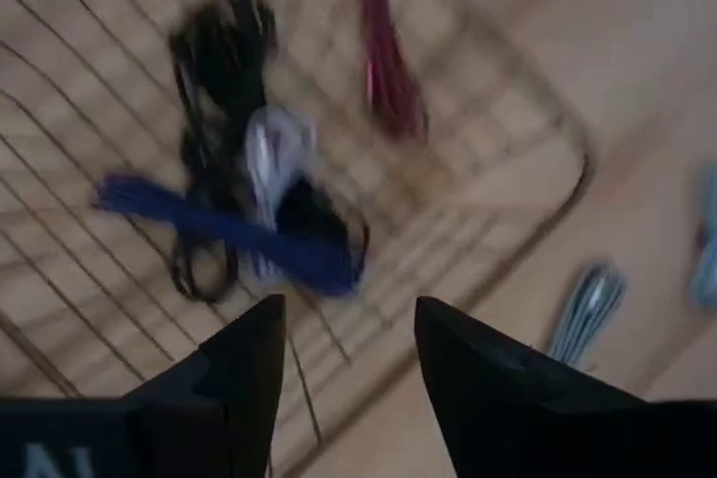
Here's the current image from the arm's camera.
Before grasping the basket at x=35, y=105, what lateral and vertical alignment move is needed? Reply in plain English.
That's 20.0 centimeters to the left and 4.4 centimeters up.
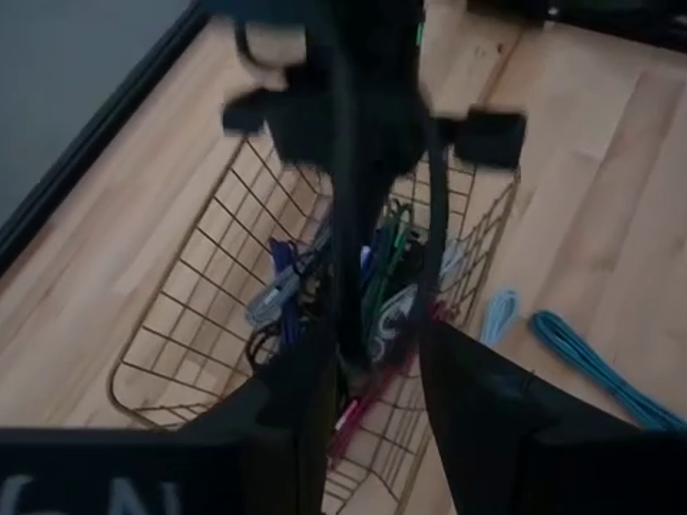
Before grasping the basket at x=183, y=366, what lateral and vertical alignment move is needed? Reply in plain English.
That's 16.4 centimeters to the left and 19.4 centimeters down.
